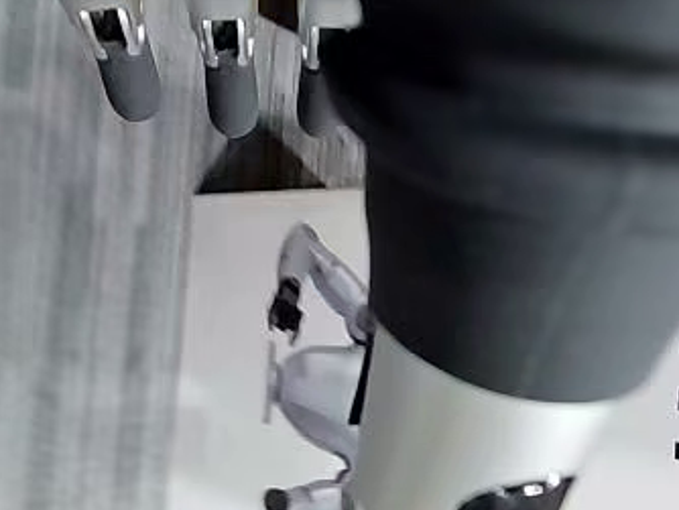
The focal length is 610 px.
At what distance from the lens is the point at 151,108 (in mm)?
180

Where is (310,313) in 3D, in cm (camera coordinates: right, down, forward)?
(-2.6, 5.3, 54.5)

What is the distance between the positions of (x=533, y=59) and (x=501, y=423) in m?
0.043

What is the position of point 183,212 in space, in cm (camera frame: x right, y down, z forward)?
(-18.3, -5.1, 71.5)

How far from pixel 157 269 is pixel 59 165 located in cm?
15.4

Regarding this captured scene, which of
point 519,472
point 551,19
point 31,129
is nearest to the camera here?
point 551,19

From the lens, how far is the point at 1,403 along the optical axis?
570 mm

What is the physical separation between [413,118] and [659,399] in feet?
1.167

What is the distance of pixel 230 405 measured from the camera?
0.603 metres

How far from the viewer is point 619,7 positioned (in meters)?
0.054

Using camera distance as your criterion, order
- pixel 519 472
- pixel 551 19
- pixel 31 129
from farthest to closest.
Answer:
pixel 31 129 > pixel 519 472 > pixel 551 19

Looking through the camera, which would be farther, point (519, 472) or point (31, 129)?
point (31, 129)

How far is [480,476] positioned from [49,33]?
0.657 meters

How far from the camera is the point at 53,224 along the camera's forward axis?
1.990ft

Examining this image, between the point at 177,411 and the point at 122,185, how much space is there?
255 mm

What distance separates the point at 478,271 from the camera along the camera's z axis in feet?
0.221

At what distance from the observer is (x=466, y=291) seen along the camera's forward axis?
69mm

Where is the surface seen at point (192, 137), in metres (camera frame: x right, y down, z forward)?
(-0.177, -0.142, 0.733)

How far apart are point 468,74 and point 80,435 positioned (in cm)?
66.9

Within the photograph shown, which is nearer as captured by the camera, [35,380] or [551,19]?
[551,19]

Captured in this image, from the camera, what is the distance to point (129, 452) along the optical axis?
0.670 meters

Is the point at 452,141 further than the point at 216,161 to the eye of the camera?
No

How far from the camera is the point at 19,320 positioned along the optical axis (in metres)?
0.581
